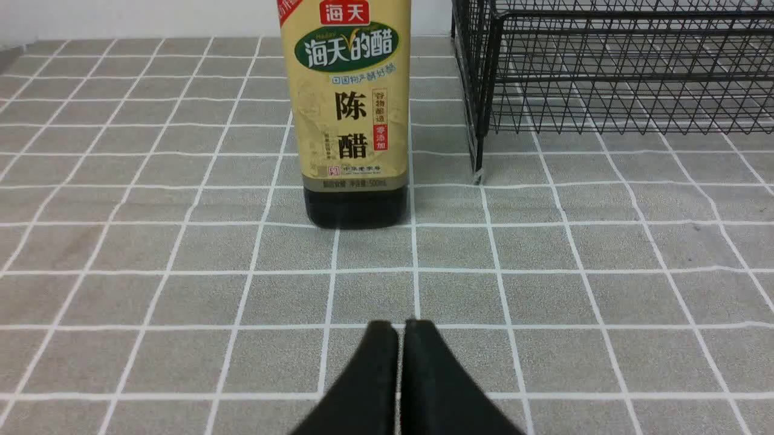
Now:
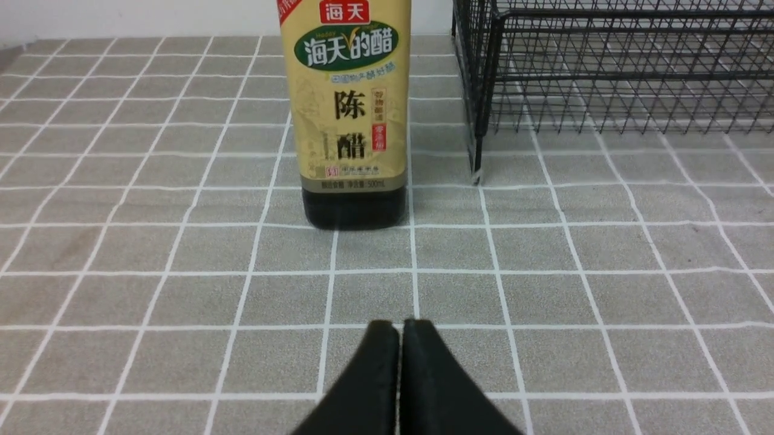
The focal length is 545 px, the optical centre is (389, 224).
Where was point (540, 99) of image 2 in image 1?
[540, 100]
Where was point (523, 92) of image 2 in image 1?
[523, 93]
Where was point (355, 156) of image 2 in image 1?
[357, 156]
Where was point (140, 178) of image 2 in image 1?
[142, 177]
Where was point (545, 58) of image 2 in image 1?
[544, 60]
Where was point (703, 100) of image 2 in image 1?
[703, 101]
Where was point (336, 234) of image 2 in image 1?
[337, 233]
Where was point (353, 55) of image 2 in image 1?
[353, 57]
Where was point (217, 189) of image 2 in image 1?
[219, 188]
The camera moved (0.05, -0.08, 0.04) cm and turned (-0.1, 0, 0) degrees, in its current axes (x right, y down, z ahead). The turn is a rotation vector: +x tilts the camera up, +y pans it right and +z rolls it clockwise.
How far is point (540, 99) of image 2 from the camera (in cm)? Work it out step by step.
Same point in image 1: (540, 100)
Lens distortion: small
Without the rotation = (540, 100) rotated by (0.1, 0, 0) degrees = (540, 99)
Shift in x = 540 - 540 = 0 px, too small to triangulate
Depth: about 45.6 cm
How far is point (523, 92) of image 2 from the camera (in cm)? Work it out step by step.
Same point in image 1: (523, 93)
Lens distortion: small
Without the rotation = (523, 93) rotated by (0.1, 0, 0) degrees = (523, 92)
Shift in x = 523 - 523 = 0 px, too small to triangulate
Depth: about 45.0 cm
